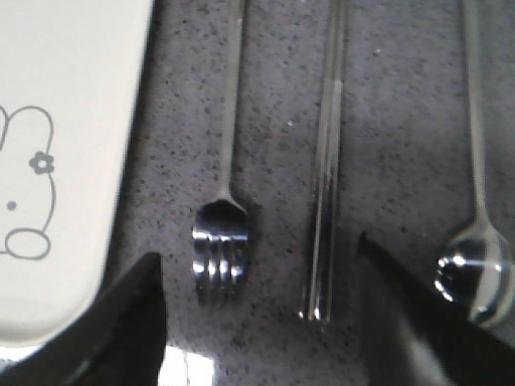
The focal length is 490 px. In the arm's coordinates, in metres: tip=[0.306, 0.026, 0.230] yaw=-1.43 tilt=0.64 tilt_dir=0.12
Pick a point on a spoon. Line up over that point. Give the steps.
Spoon: pixel (476, 277)
Going straight down, the gripper lands at: (259, 286)
Gap right in the picture: about 0.099 m
Gap up in the picture: about 0.002 m
Picture right, in the arm's axes = (cos(yaw), sin(yaw)) = (cos(-1.43), sin(-1.43)) = (0.140, -0.990)
Picture up, in the arm's axes = (-sin(yaw), cos(yaw)) = (0.990, 0.140)
Move = gap right * picture right + gap up * picture up = 0.099 * (0.140, -0.990) + 0.002 * (0.990, 0.140) = (0.016, -0.098) m
New position = tip + move = (0.306, 0.026) + (0.016, -0.098) = (0.322, -0.072) m
Length of the move = sqrt(0.016^2 + (-0.098)^2) = 0.099 m
Lined up to begin with (within 0.02 m)? 0.099 >= 0.02, so no
